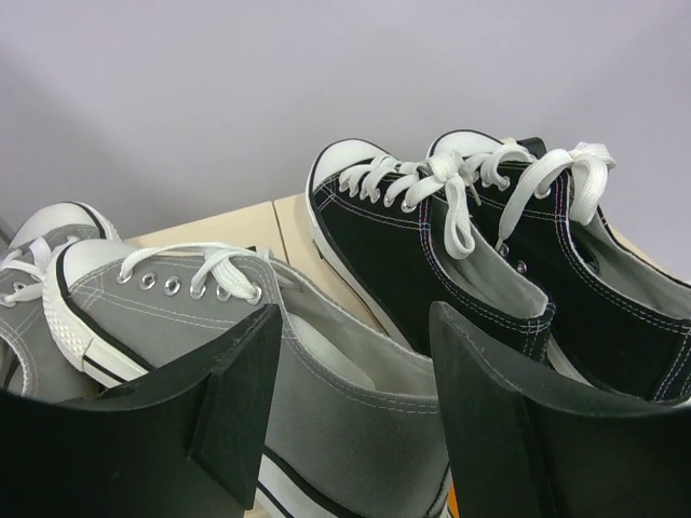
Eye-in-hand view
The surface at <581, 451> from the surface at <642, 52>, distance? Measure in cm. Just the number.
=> 56.0
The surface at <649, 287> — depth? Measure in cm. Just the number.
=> 19.2
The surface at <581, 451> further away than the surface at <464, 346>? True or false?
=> false
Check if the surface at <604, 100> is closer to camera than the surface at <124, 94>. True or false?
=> false
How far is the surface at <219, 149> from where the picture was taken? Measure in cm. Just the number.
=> 45.6
